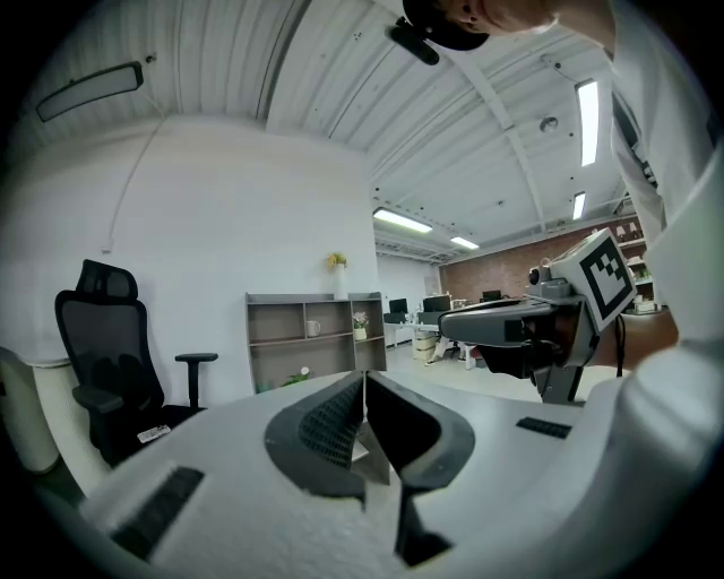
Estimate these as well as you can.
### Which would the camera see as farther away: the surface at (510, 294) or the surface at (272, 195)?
surface at (510, 294)

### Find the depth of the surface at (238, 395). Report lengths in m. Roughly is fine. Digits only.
0.8

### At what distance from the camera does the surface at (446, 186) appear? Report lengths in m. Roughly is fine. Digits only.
2.2

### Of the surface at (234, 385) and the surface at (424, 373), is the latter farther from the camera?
yep

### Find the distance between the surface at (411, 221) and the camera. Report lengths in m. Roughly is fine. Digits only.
2.5

